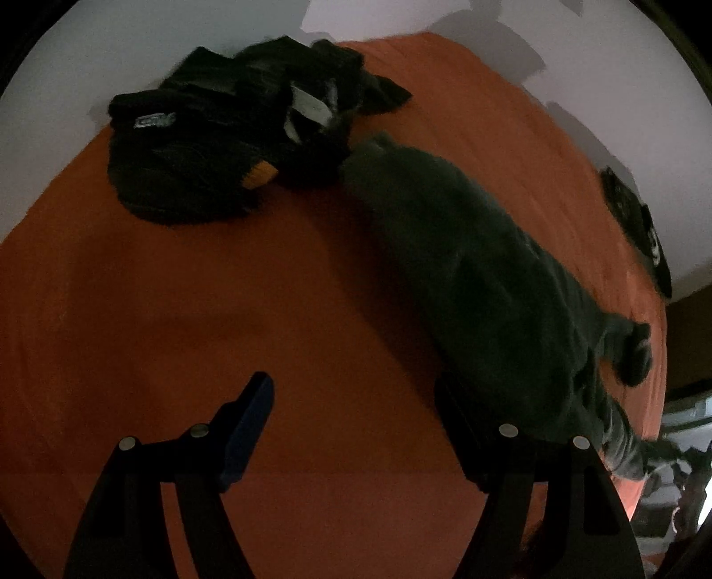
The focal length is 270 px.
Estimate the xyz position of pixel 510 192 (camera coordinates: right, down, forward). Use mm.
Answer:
(256, -179, 376)

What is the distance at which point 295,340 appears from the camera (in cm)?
21.9

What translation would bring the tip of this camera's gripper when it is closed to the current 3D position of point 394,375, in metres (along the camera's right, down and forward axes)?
(0.034, 0.031, 0.103)

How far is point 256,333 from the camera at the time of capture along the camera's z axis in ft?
0.696

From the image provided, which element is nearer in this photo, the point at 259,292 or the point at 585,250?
the point at 259,292

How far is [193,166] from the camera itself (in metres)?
0.197

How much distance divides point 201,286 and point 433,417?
239 millimetres

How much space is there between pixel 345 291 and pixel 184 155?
0.669ft

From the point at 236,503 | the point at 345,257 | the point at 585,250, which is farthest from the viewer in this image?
the point at 585,250

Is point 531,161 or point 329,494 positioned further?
point 531,161

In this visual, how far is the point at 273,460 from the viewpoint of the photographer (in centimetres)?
18.7

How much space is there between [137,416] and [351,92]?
1.307ft

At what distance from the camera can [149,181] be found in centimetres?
18.6

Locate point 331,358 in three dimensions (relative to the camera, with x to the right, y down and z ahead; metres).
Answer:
(-0.020, 0.048, 0.223)

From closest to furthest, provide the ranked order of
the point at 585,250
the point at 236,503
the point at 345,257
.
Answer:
1. the point at 236,503
2. the point at 345,257
3. the point at 585,250

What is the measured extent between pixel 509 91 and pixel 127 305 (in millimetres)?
1053

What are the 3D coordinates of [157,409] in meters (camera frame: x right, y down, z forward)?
(-0.162, 0.089, 0.169)

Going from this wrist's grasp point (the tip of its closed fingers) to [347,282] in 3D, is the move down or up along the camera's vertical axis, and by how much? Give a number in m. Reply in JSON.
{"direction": "up", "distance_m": 0.051}

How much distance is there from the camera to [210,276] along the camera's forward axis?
21.5 centimetres

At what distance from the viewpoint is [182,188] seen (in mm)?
204

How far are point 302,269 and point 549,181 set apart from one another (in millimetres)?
571

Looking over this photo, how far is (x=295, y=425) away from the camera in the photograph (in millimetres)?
200

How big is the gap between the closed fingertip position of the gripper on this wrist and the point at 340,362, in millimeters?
96

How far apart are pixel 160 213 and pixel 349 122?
0.707ft

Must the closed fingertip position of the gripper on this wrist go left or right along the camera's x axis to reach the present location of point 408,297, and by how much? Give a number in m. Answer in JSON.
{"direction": "right", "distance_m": 0.051}

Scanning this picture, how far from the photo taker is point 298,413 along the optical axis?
8.00 inches
